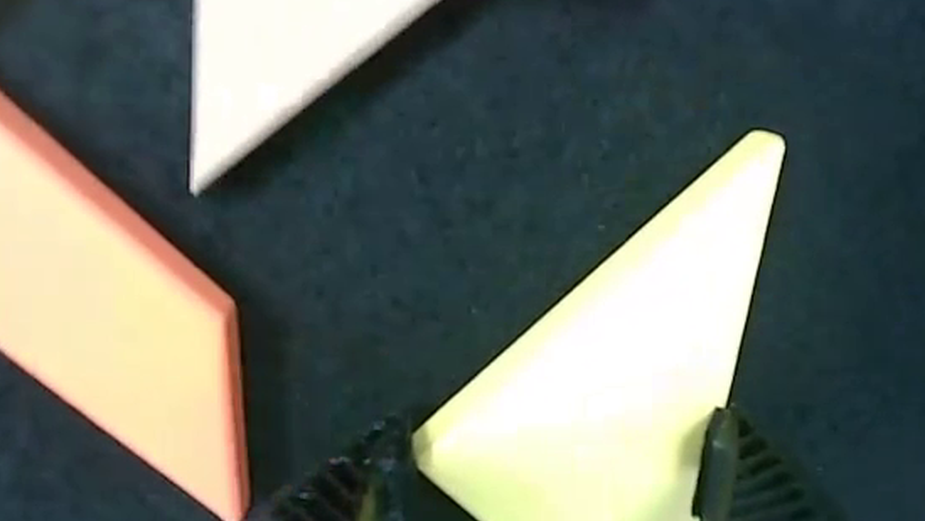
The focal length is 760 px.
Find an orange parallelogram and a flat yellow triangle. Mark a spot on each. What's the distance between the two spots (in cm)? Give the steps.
Orange parallelogram: at (88, 317), depth: about 10.6 cm
Flat yellow triangle: at (609, 402), depth: about 12.0 cm
Gap in the image plane: about 7.5 cm
Depth gap = 12.0 - 10.6 = 1.4 cm
Total distance = sqrt(gap in the image plane^2 + depth gap^2) = sqrt(7.5^2 + 1.4^2) = 7.6 cm
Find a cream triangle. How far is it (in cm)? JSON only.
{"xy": [290, 21], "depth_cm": 9.4}
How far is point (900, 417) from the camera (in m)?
0.127
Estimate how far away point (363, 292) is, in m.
0.113
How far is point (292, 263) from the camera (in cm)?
11.0
